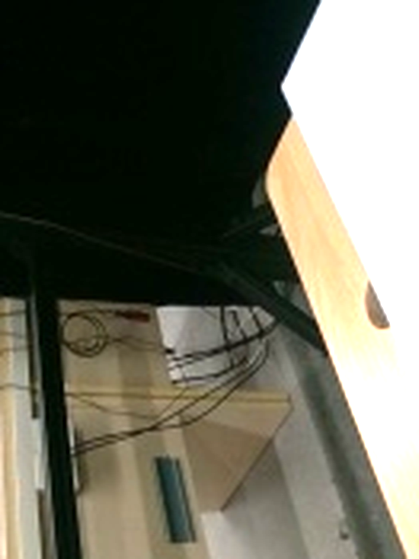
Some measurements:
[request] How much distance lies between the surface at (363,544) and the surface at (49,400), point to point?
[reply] 0.75 m
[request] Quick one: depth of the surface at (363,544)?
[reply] 1.44 m
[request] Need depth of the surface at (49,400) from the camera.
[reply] 1.20 m
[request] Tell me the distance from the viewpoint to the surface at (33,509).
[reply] 1.34 m
